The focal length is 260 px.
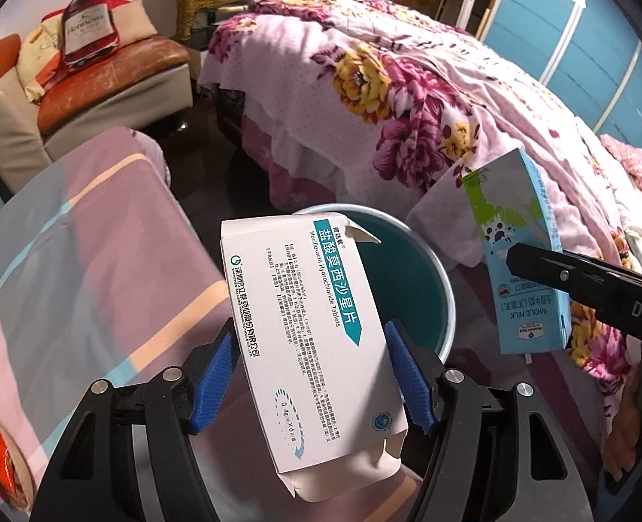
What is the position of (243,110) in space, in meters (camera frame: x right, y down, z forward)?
(-0.180, -0.355, 0.528)

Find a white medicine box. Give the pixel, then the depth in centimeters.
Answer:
(311, 344), 10.0 centimeters

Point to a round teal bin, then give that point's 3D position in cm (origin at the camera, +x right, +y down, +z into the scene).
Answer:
(410,288), at (12.1, 3.7, 34.4)

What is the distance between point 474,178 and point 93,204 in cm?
34.6

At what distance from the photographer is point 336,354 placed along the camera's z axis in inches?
3.93

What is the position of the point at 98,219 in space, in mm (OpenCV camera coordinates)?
(-221, -41, 191)

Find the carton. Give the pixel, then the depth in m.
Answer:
(523, 300), 0.123 m

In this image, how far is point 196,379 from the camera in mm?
71

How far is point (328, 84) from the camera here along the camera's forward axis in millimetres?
335

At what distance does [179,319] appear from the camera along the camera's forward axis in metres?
0.170

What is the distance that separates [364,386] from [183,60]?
1135mm

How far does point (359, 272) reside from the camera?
11.7cm

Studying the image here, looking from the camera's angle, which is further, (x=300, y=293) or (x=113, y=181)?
(x=113, y=181)

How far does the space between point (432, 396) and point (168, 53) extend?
1172 millimetres

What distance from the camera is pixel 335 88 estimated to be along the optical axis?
1.089 feet

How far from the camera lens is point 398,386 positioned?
9.9cm

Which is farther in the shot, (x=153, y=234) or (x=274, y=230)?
(x=153, y=234)

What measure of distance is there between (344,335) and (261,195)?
87.7cm

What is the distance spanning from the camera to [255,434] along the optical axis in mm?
143

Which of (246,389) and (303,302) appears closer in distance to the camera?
(303,302)

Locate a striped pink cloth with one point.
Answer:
(83, 253)

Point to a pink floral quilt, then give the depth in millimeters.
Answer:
(405, 90), 279 millimeters
